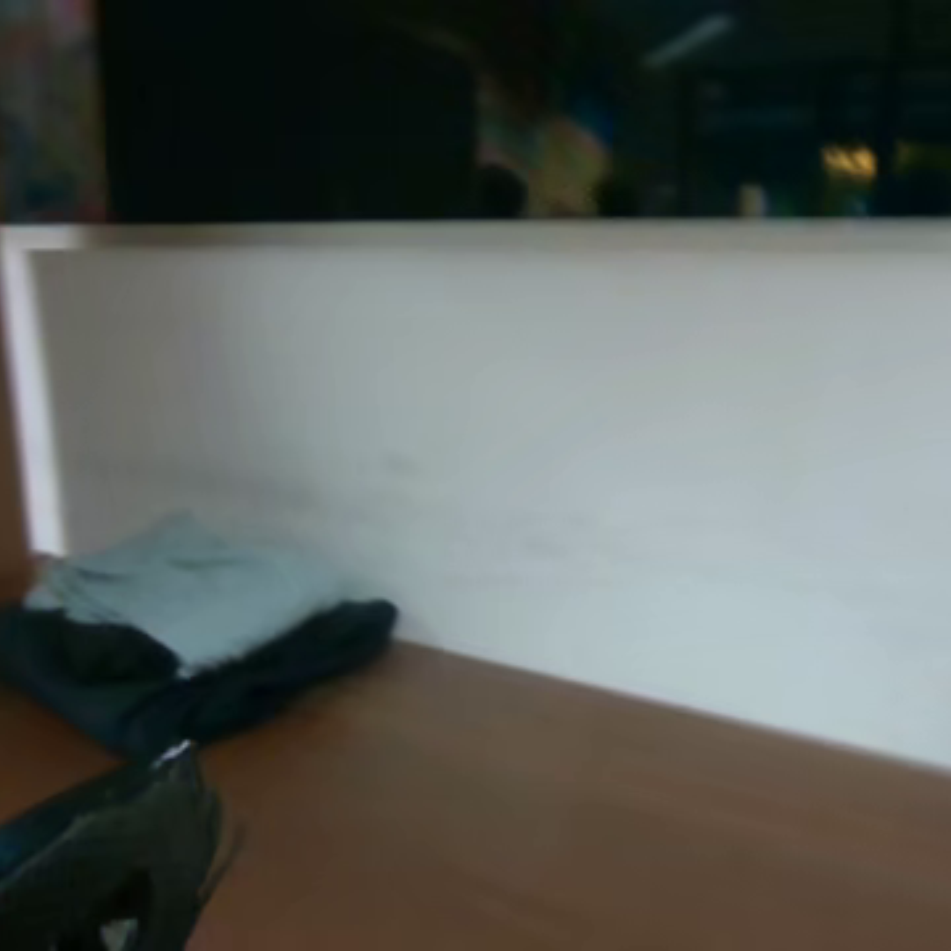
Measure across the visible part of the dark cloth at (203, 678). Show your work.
Physical size ≈ 26.1 cm
Edge pixels: (1, 680), (334, 678)
Size in the image = √((334 − 1)² + (680 − 678)²) = 333 px
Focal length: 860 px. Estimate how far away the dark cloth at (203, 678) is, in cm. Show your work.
Distance = focal length × physical size / size in the image = 860 × 26.1 / 333 = 67.4 cm
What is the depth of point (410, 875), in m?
0.492
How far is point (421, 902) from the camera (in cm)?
47.1
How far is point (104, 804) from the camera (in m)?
0.076
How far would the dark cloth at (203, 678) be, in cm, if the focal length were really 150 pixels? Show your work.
Distance = focal length × physical size / size in the image = 150 × 26.1 / 333 = 11.8 cm
